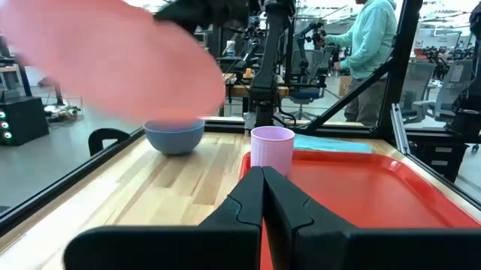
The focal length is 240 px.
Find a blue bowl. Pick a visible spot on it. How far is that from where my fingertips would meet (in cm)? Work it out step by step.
Where the fingertips would meet: at (264, 179), depth ≈ 11.0 cm
Blue bowl: at (174, 139), depth ≈ 56.8 cm
Ahead = object depth − fingertip depth = 56.8 − 11.0 = 45.8 cm
Right of the fingertips ≈ -16.7 cm
Down from the fingertips ≈ -1.2 cm
Straight-line distance = √(ahead² + right² + down²) = √(45.8² + (-16.7)² + (-1.2)²) = 48.8 cm
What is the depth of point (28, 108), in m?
2.670
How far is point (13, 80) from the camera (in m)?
2.841
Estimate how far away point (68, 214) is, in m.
0.384
